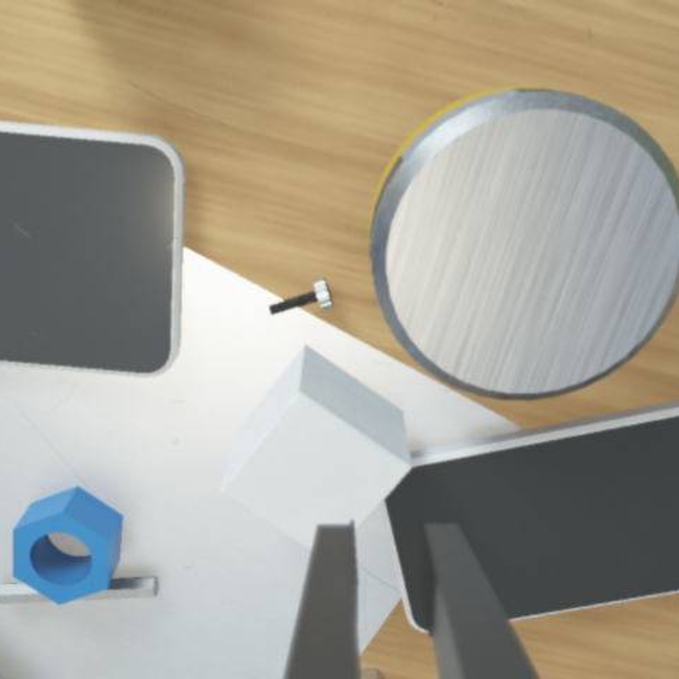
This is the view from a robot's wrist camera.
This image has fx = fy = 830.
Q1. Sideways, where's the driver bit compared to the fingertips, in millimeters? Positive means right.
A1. -84

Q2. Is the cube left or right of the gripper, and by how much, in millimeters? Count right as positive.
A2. -12

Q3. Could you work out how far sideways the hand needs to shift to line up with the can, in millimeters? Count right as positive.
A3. 44

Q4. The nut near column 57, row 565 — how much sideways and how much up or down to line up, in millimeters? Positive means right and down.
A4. (-102, 92)

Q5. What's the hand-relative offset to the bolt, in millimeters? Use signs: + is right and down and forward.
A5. (-16, -4, 131)

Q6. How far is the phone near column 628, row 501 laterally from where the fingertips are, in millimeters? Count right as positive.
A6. 90

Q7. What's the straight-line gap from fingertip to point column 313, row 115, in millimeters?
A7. 148

